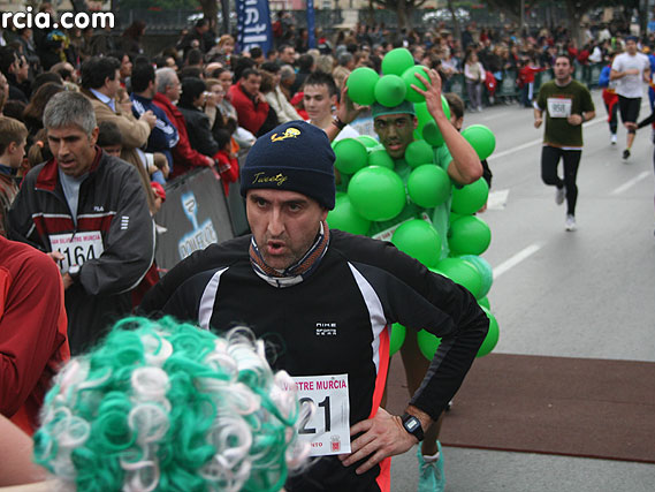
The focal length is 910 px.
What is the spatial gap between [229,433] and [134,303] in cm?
394

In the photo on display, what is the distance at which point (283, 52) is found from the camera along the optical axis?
18.6 metres

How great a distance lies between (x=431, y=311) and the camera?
277 centimetres

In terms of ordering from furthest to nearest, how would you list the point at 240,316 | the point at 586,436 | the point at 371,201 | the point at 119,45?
the point at 119,45 > the point at 586,436 > the point at 371,201 > the point at 240,316

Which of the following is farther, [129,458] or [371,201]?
[371,201]

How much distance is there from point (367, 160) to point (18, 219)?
1922 millimetres

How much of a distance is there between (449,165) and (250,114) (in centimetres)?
717

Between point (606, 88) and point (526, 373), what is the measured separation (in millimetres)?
15909

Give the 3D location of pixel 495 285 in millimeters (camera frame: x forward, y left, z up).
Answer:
(9189, -1689, -393)

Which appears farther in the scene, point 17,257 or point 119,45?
point 119,45

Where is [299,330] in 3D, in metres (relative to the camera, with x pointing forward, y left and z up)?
(2.60, 0.08, -0.24)

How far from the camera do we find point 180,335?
4.26ft

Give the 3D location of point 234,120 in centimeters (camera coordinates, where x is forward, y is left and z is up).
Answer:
(1087, 111, 149)

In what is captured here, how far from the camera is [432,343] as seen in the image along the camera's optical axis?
451 centimetres

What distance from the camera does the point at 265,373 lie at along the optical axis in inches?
51.1

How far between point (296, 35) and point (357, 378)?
2713 cm

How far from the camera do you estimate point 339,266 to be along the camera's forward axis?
2674 millimetres

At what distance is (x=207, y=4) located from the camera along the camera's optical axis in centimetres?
3204

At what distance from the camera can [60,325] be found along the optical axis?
3.01m

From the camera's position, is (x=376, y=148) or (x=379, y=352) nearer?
(x=379, y=352)

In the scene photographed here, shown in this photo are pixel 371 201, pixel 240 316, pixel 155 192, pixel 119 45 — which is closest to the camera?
pixel 240 316

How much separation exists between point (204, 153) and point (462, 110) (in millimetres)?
3561

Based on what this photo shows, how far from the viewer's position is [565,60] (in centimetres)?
1180
